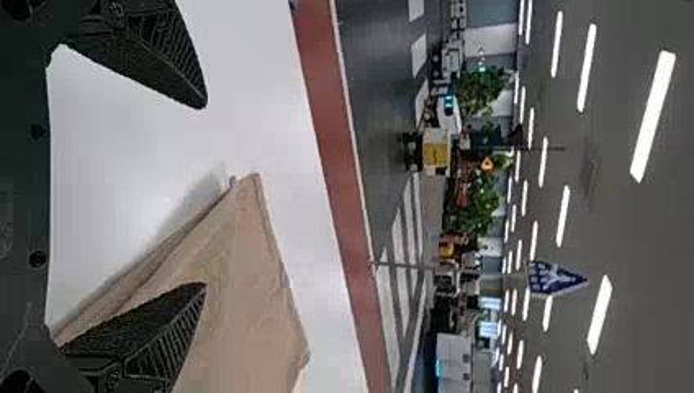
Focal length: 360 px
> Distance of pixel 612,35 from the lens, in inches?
roughly 175.7in
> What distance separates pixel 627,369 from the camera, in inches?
roughly 154.8in
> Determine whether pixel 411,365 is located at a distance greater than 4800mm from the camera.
yes
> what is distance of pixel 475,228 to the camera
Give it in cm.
roughly 1072.8cm
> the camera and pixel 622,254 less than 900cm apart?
yes
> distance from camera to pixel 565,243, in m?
roughly 6.552m
